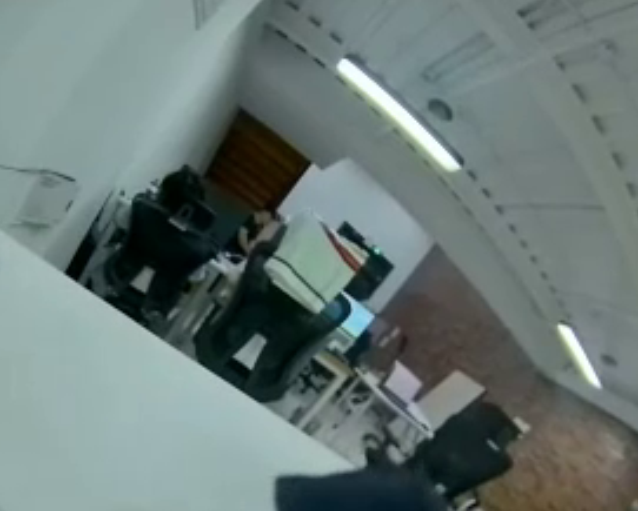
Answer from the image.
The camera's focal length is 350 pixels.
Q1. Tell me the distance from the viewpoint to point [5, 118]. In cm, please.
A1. 70.5 cm

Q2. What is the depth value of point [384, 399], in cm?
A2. 240.5 cm

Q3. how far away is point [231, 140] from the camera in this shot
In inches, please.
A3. 209.7 in

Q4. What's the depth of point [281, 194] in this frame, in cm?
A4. 561.7 cm

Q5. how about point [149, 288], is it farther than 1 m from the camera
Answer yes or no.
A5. Yes

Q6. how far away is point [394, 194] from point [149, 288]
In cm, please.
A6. 287.7 cm

